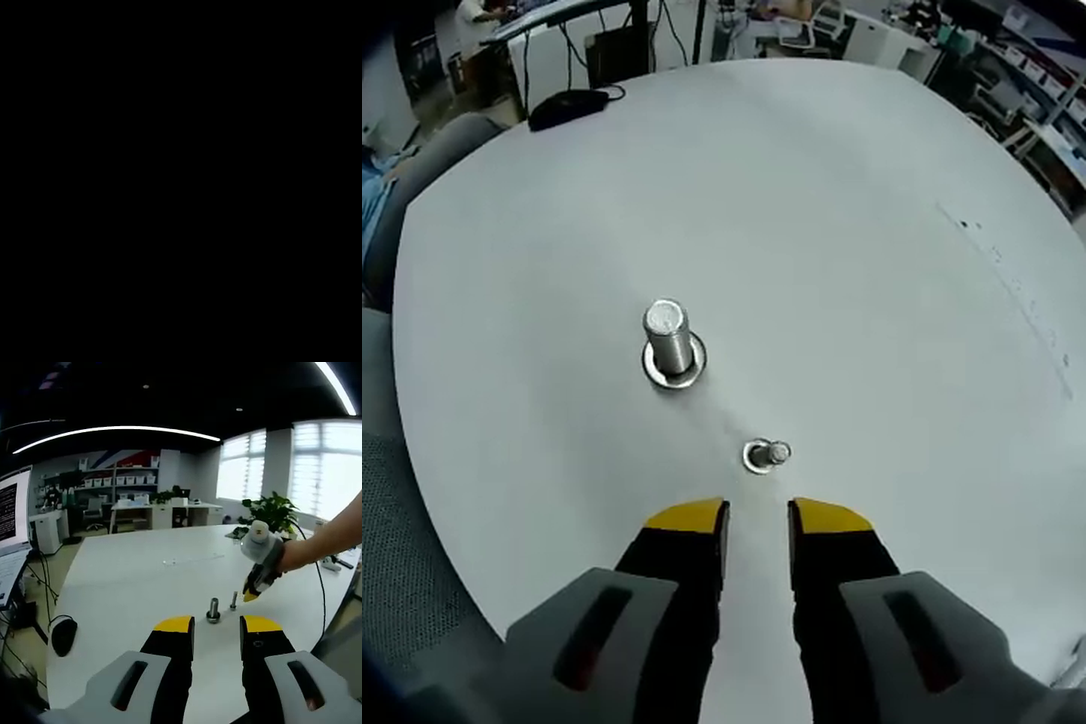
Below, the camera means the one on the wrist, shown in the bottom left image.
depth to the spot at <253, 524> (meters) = 0.274
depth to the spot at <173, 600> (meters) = 0.451
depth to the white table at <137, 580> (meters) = 0.553
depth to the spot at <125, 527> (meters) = 4.148
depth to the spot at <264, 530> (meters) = 0.257
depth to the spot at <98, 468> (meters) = 4.827
